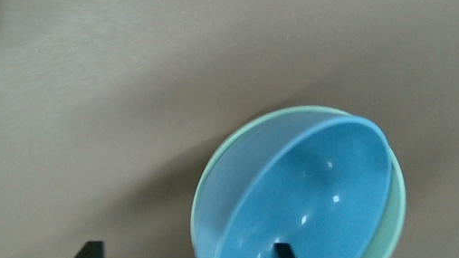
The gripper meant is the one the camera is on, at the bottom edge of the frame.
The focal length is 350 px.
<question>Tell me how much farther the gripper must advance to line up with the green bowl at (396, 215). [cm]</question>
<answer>approximately 6.6 centimetres</answer>
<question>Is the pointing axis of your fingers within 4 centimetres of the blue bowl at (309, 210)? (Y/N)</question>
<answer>N</answer>
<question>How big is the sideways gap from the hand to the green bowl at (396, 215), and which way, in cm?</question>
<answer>13.2 centimetres to the right</answer>
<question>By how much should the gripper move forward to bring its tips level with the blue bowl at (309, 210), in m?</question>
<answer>approximately 0.088 metres</answer>
